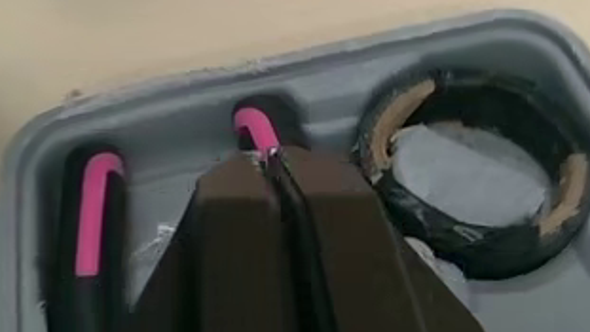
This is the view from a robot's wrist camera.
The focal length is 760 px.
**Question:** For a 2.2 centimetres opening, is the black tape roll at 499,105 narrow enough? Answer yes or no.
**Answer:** no

